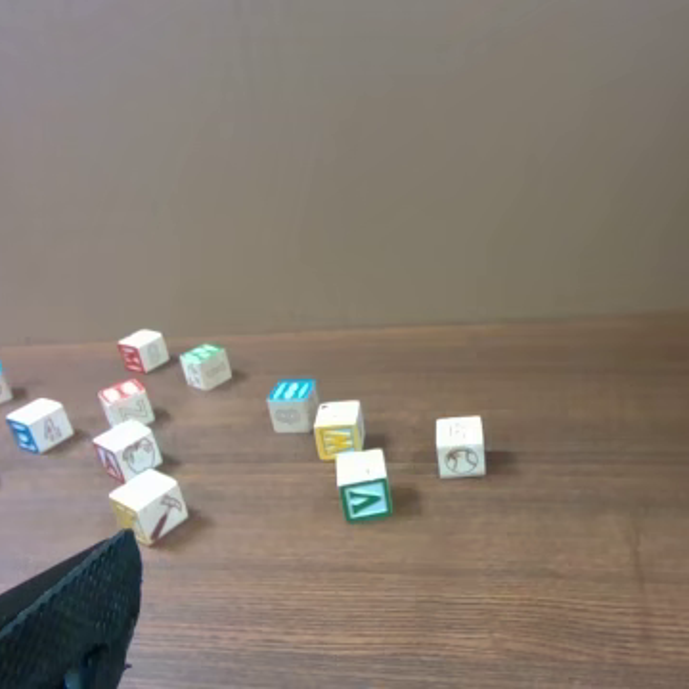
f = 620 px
(1) A vertical partition drawn in the image halfway between the small wooden cube at (150, 506) and the green-faced cube at (362, 485) splits the picture in two. Which part holds the green-faced cube at (362, 485): right or left?
Solution: right
(2) If a robot misplaced the small wooden cube at (150, 506) onto the green-faced cube at (362, 485)'s location, which direction in the image fixes it, left or right?
Solution: left
